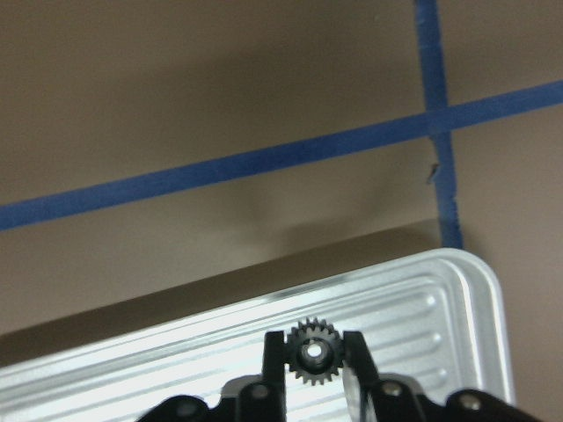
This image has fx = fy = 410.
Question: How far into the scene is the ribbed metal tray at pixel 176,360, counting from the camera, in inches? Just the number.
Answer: 7.3

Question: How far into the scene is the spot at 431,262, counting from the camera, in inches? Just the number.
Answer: 7.4

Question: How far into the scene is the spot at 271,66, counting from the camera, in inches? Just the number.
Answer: 6.5

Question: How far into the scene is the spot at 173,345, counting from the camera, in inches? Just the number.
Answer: 7.2

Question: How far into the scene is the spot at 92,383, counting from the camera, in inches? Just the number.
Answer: 7.2

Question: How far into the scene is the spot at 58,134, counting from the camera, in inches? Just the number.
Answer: 6.5

